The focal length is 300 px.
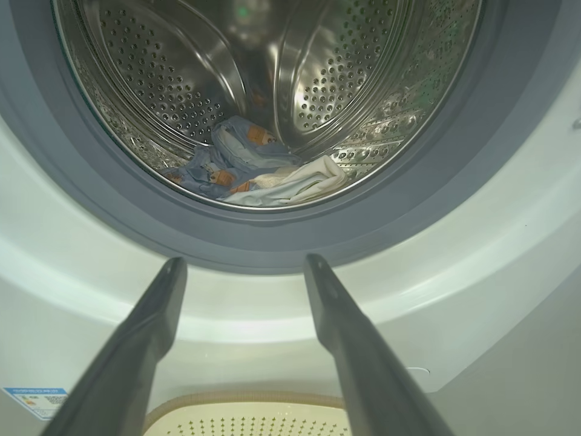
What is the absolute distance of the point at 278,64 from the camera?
17.92 inches

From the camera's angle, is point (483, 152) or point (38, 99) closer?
point (38, 99)

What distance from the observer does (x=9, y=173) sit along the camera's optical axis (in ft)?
0.483

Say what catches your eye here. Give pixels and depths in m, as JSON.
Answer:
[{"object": "drum", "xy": [350, 72], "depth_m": 0.469}]

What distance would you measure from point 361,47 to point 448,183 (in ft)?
1.060

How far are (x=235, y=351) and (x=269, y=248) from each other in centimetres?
11.9

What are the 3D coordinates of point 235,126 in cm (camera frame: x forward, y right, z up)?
(46.8, -8.9, 14.7)

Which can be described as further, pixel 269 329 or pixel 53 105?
pixel 269 329

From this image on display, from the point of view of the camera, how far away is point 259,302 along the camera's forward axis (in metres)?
0.269

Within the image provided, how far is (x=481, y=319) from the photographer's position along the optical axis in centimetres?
32.7

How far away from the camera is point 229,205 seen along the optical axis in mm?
282

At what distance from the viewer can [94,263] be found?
200 mm

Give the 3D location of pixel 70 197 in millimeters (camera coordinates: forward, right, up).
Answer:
(165, -134, 13)

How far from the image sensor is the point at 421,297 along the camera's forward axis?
0.286 m

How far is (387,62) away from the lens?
452 millimetres

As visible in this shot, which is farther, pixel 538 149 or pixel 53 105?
pixel 538 149

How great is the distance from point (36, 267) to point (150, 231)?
0.086 meters

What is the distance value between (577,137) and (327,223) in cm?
17.9
